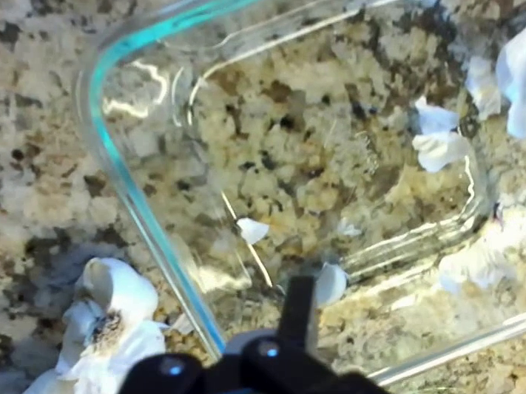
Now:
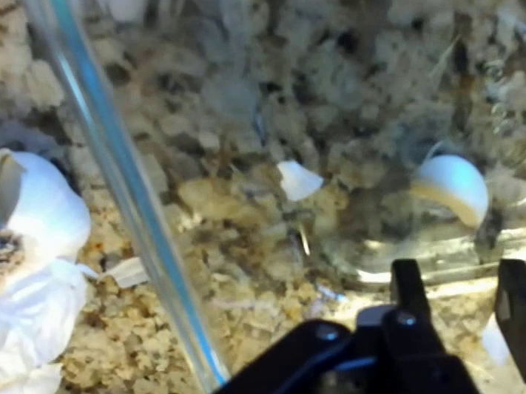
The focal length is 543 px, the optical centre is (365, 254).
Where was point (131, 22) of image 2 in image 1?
[152, 154]
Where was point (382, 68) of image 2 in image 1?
[313, 131]
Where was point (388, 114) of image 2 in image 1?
[326, 157]
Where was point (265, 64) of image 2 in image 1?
[240, 152]
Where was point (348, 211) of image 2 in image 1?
[321, 229]
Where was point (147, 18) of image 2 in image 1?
[160, 148]
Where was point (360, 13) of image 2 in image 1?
[289, 104]
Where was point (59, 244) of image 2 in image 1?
[142, 310]
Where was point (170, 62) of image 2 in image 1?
[180, 171]
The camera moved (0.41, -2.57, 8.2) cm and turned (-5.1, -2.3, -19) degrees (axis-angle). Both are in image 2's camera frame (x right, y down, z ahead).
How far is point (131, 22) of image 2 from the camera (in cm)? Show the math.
Same point in image 1: (152, 154)
Lens distortion: small
Corrected for the turn = (152, 154) rotated by (5.1, 2.3, 19) degrees = (224, 44)
Disparity in x = 224 − 131 = 93 px
Pixels from centre = 224 − 365 = -141 px
Depth = (focal length × move right − pixels from centre × move ahead) / disparity = (543 × 0.41 − (-141) × 8.2) / 93 = (222.63 − (-1156.2)) / 93 = 1378.83 / 93 = 14.8 cm
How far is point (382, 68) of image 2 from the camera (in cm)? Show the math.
Same point in image 1: (313, 131)
Lens distortion: small
Corrected for the turn = (313, 131) rotated by (5.1, 2.3, 19) degrees = (385, 73)
Disparity in y = 73 − 68 = 5 px, too small to triangulate
Estimated depth ≈ 15.9 cm
